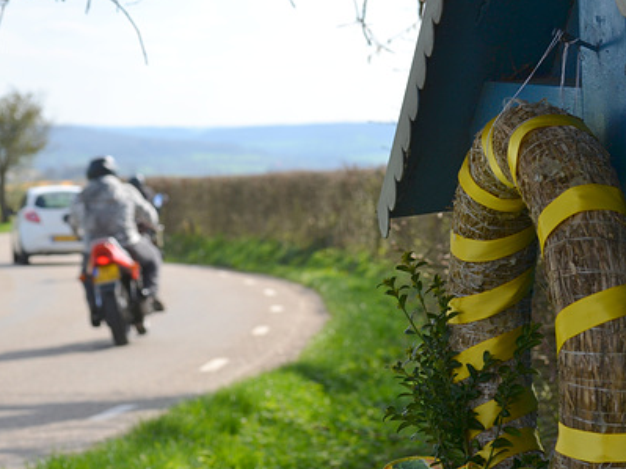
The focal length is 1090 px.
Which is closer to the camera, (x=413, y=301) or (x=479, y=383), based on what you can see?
(x=479, y=383)

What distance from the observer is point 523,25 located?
112 inches

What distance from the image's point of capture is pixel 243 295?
1669 centimetres

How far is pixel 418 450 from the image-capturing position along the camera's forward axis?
724 cm

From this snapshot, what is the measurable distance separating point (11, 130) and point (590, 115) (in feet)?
137

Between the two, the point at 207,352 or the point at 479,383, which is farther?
the point at 207,352

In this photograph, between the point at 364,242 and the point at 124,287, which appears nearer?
the point at 124,287

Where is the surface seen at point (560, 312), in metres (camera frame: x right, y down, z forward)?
(0.47, 0.15, 2.07)

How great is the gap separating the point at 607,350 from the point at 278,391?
6600 mm

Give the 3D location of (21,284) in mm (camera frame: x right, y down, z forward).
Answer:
(-4830, 831, 18046)

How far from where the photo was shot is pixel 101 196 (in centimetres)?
1077

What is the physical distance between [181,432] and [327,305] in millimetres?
7925

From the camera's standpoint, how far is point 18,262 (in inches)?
859

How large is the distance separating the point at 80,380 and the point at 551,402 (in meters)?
5.47

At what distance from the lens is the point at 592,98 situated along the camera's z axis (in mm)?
2600

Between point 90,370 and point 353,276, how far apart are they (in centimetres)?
763

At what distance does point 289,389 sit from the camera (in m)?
8.68

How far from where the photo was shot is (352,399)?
866 cm

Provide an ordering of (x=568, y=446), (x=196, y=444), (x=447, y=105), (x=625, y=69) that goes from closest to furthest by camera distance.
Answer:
1. (x=568, y=446)
2. (x=625, y=69)
3. (x=447, y=105)
4. (x=196, y=444)

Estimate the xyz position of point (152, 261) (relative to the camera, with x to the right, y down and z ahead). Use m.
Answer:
(-1.63, 0.27, 11.11)

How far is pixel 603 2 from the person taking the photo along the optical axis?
2550 millimetres

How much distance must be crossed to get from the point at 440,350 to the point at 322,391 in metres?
6.45

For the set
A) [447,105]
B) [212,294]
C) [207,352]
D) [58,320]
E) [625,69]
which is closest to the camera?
[625,69]
